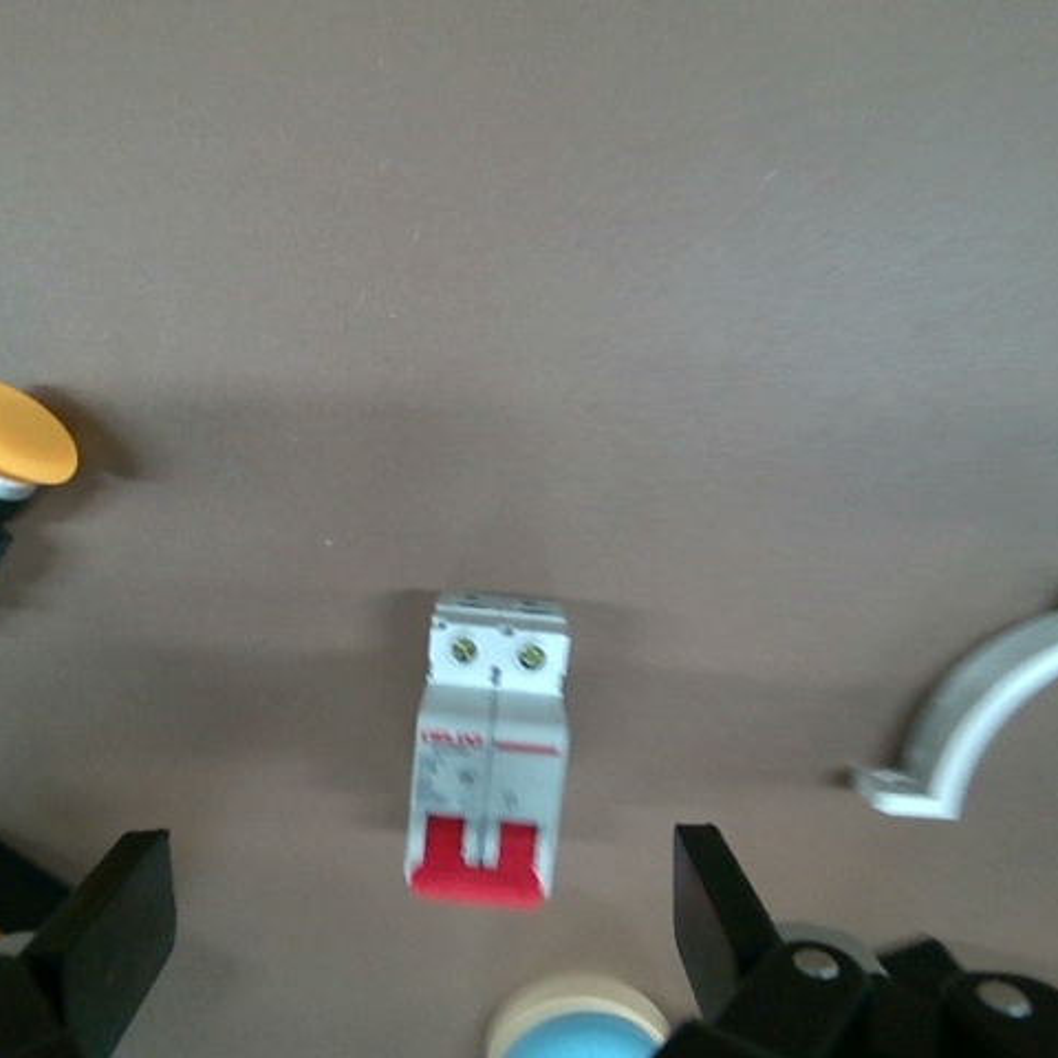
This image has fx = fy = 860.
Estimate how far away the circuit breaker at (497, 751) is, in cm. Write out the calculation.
Physical size ≈ 3.6 cm
Opposite edges: (416, 743), (567, 759)
Size in the image = √((567 − 416)² + (759 − 743)²) = 152 px
Distance = focal length × physical size ÷ size in the image = 860 × 3.6 ÷ 152 = 20.4 cm
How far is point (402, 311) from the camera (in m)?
0.247
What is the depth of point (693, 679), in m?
0.264
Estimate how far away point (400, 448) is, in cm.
25.4
